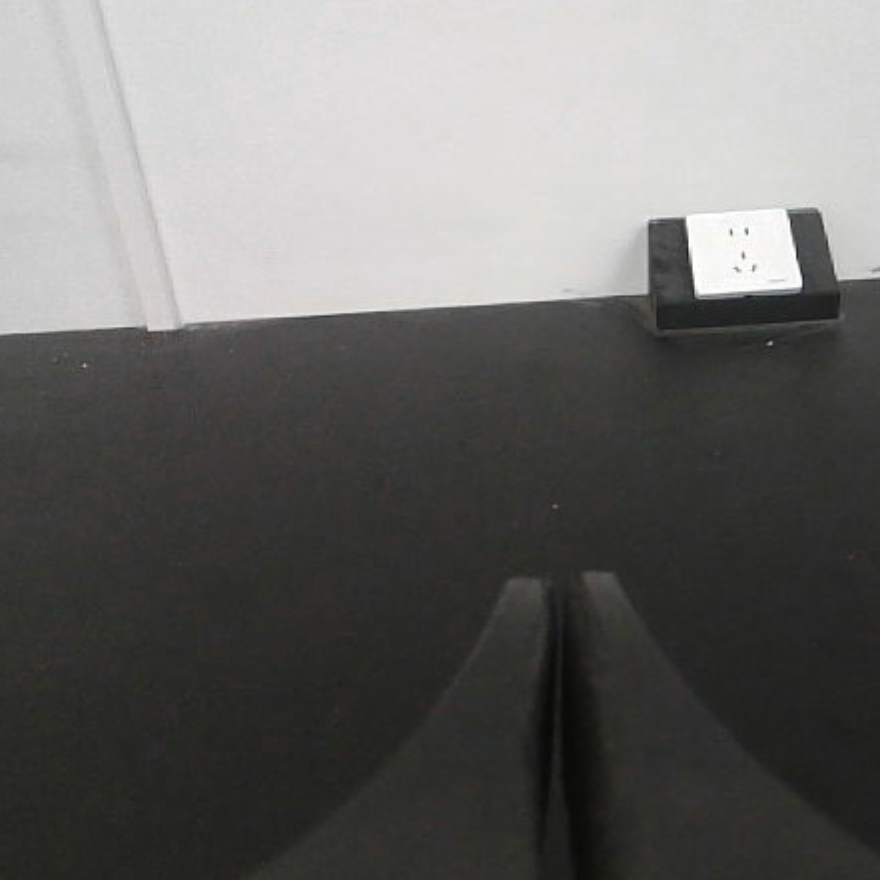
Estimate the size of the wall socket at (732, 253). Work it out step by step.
Actual size: about 8.4 cm
Edges: (691, 257), (795, 249)
Size in pixels = sqrt((795 - 691)^2 + (257 - 249)^2) = 104 px
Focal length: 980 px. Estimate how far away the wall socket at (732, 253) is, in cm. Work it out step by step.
Distance = focal length * actual size / size in pixels = 980 * 8.4 / 104 = 79.2 cm
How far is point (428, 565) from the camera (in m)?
0.520
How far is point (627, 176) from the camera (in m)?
0.830
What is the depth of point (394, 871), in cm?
6.1
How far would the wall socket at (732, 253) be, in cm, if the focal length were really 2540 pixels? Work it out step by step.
Distance = focal length * actual size / size in pixels = 2540 * 8.4 / 104 = 205.2 cm
